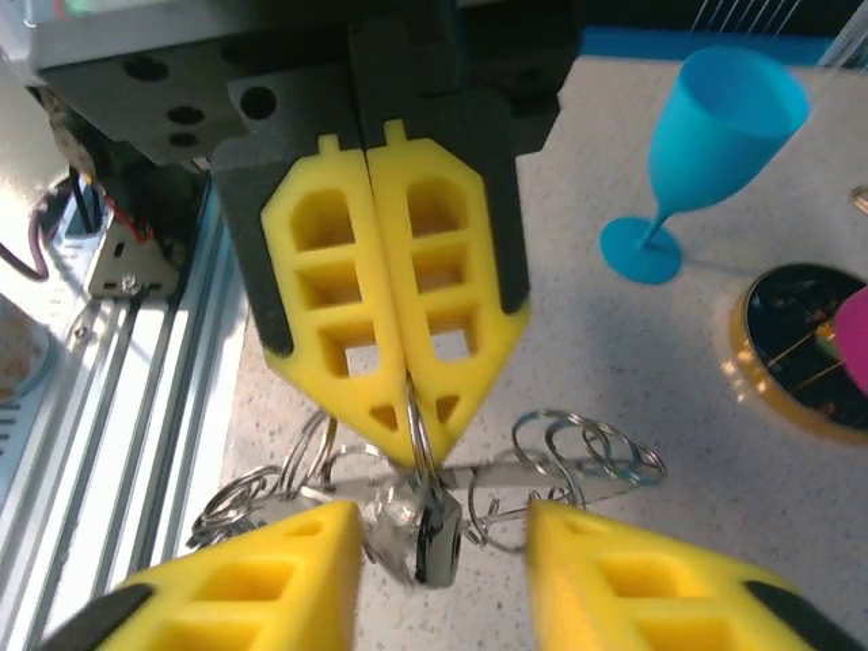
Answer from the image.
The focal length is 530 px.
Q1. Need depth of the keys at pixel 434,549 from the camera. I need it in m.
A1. 0.111 m.

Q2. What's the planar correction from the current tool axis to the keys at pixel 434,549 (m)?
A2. 0.002 m to the left / 0.018 m down.

